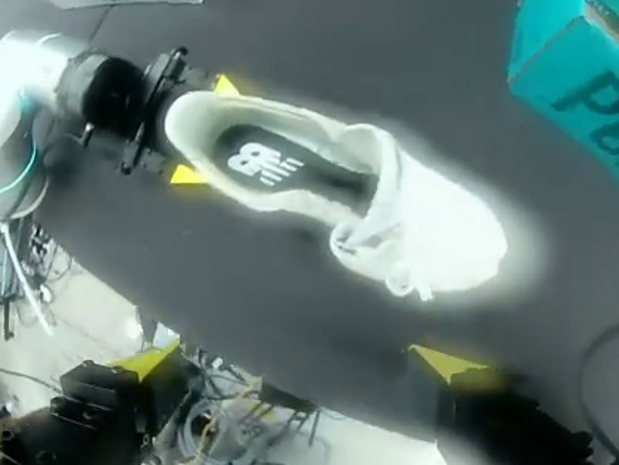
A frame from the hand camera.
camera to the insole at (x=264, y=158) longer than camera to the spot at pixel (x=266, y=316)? no
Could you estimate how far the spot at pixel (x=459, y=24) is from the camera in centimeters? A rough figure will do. 27 cm
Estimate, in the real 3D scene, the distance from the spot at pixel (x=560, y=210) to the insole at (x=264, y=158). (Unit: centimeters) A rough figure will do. 32 cm
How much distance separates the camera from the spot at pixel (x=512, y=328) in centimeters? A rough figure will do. 27 cm
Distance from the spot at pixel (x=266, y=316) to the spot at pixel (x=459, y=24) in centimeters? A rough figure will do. 39 cm
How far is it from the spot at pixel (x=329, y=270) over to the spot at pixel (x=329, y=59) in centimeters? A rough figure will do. 22 cm
